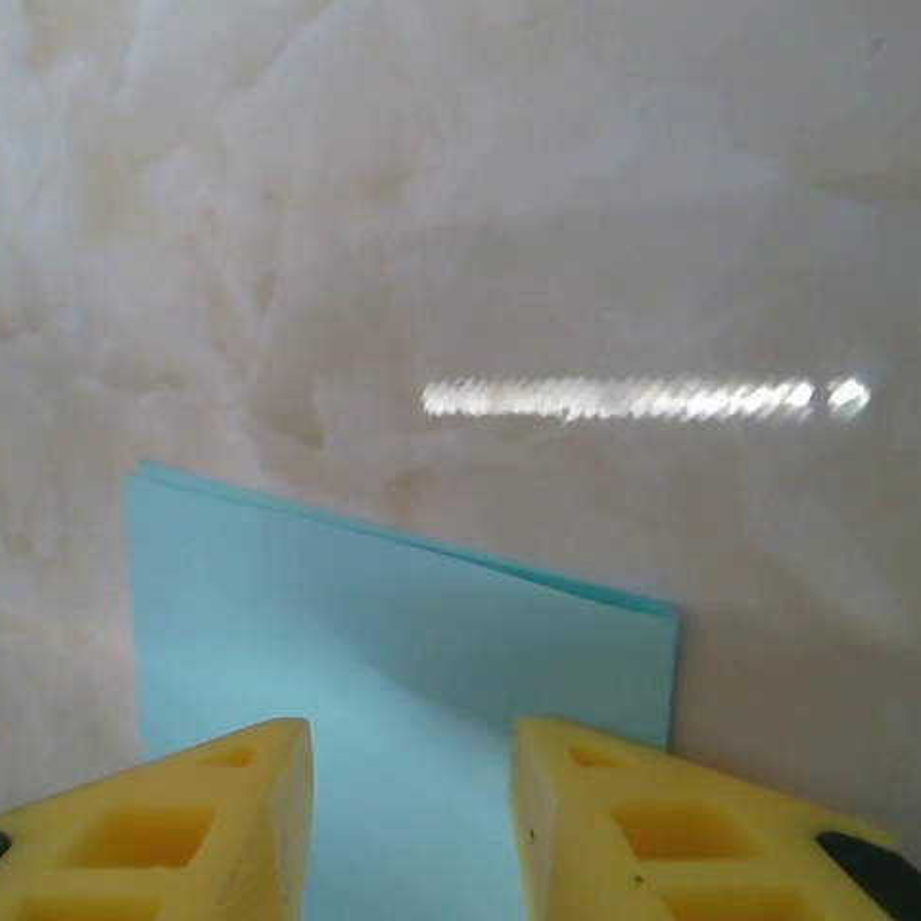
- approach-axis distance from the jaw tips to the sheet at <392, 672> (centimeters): 1.3
